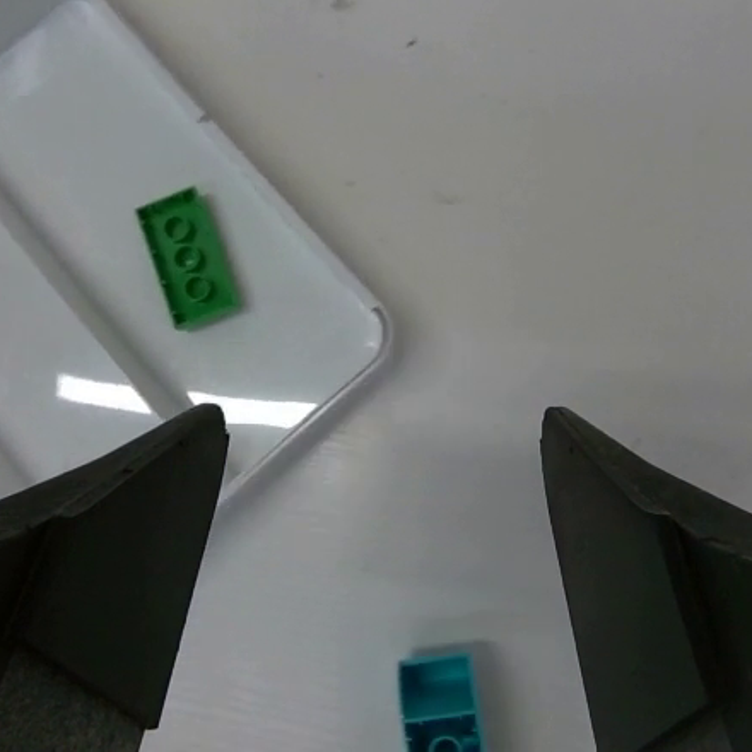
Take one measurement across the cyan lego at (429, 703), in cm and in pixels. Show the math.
Physical size ≈ 3.1 cm
Endpoints: (400, 706), (477, 700)
Size in the image = √((477 - 400)² + (706 - 700)²) = 77 px
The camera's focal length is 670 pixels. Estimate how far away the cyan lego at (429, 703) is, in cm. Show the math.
Depth = focal length × physical size / size in the image = 670 × 3.1 / 77 = 27.0 cm
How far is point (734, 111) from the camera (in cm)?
33.1
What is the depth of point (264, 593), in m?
0.313
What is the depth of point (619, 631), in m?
0.096
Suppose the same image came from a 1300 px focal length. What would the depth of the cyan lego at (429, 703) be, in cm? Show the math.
Depth = focal length × physical size / size in the image = 1300 × 3.1 / 77 = 52.3 cm
